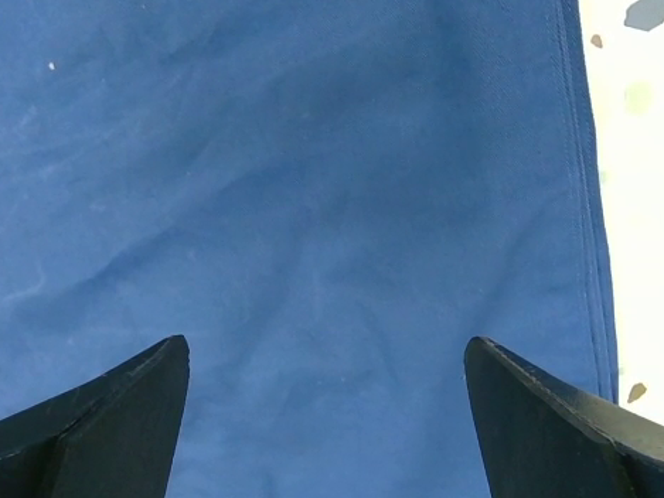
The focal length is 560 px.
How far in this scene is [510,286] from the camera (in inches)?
8.85

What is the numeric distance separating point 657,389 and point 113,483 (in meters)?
0.246

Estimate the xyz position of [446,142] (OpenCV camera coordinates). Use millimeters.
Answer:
(40, -37, 197)

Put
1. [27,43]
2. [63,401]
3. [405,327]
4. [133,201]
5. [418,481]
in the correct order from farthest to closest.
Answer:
[418,481] → [405,327] → [133,201] → [27,43] → [63,401]

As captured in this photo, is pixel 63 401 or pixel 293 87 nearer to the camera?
pixel 63 401

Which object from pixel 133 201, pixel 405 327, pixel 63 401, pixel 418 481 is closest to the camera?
pixel 63 401

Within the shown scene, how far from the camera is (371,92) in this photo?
0.190 m

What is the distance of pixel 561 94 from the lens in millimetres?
188

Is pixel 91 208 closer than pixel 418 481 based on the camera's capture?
Yes

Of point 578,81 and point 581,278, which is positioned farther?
point 581,278

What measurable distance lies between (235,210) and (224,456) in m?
0.137

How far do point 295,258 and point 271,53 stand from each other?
77 millimetres

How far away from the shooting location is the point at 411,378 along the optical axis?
249 mm

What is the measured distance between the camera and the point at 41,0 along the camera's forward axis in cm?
17.9

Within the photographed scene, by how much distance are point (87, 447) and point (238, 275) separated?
0.463 feet

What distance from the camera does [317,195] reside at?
0.208 m

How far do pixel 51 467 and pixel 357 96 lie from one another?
14.9cm

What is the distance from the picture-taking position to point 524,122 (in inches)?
7.59

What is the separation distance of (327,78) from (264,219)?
0.057 metres

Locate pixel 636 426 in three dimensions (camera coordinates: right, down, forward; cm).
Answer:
(4.7, 2.7, 8.4)

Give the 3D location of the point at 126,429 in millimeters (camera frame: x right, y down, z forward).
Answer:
(-39, 34, 102)

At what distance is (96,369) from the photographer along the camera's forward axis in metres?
0.243

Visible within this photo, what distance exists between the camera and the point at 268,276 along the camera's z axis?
0.738 ft
